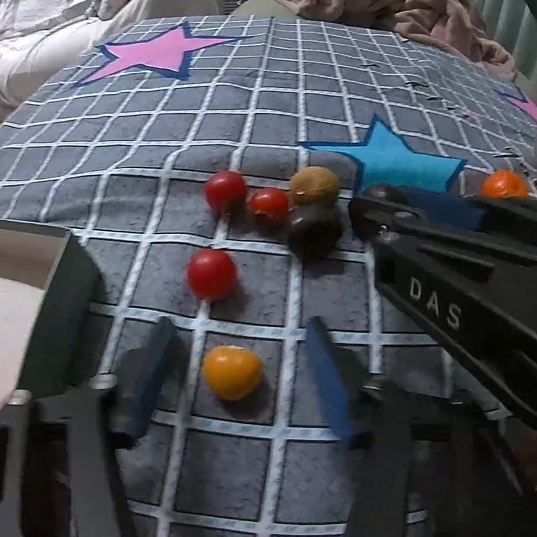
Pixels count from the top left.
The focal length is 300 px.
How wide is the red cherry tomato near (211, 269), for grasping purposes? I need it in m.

Roughly 0.021 meters

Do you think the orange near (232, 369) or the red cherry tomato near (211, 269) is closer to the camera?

The orange

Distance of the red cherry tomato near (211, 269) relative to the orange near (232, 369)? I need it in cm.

Roughly 4.3 centimeters

